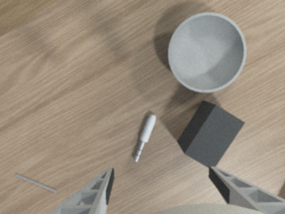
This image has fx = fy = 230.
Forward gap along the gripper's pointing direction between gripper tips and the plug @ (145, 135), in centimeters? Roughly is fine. Roughly 12 cm ahead of the tips.
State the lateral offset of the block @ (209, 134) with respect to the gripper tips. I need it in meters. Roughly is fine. 0.06 m to the right, roughly.
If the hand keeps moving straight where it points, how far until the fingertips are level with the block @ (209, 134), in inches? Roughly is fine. 3 in forward.
